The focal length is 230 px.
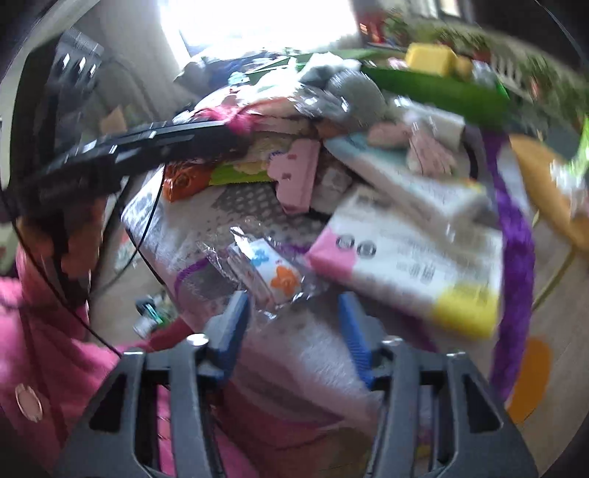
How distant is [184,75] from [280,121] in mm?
1836

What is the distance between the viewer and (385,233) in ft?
0.492

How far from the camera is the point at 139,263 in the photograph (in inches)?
48.75

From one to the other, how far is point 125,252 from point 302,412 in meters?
1.746

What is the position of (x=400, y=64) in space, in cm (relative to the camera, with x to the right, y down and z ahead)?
(19.6, -32.9, 29.5)

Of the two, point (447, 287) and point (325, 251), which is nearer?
point (447, 287)

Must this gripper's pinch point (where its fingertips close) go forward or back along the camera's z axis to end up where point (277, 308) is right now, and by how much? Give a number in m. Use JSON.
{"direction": "forward", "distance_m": 0.032}

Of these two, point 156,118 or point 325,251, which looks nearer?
point 325,251

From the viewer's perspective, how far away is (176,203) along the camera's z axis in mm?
289

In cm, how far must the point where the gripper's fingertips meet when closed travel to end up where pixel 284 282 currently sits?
3.3

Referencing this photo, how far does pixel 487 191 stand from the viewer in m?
0.165

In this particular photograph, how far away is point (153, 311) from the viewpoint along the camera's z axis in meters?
0.907

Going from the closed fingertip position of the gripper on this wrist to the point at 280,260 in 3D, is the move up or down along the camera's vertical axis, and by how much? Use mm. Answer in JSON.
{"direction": "up", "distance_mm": 21}

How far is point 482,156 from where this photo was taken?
0.195 metres

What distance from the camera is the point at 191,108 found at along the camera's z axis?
2040mm

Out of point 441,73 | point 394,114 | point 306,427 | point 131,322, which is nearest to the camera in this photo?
point 306,427

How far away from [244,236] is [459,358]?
197mm

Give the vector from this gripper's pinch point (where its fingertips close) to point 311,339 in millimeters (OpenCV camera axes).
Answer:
(9, 31, 12)

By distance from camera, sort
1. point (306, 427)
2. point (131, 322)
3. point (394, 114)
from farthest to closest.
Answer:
1. point (131, 322)
2. point (394, 114)
3. point (306, 427)

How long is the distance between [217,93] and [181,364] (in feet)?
5.715

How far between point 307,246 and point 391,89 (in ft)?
1.023

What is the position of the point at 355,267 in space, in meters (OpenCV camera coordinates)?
(0.038, 0.018, 0.142)

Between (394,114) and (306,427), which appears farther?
(394,114)

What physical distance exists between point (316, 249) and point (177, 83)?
2045mm

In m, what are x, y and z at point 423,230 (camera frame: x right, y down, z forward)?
(0.090, -0.006, 0.143)

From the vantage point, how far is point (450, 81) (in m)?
0.211

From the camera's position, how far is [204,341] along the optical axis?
7.4 centimetres
